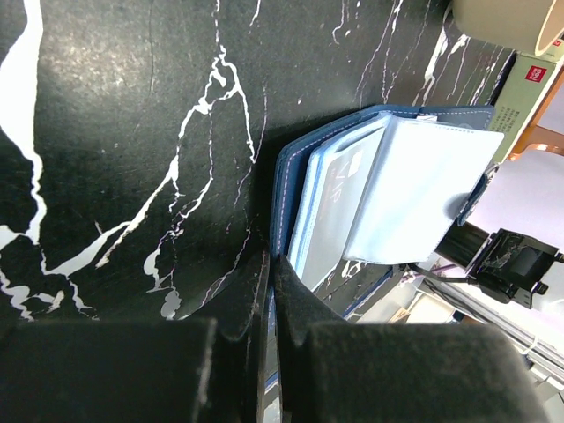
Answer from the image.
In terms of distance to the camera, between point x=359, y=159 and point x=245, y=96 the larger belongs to point x=359, y=159.
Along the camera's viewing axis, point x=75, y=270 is 89 millimetres out.
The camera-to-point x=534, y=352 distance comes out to 712 millimetres.
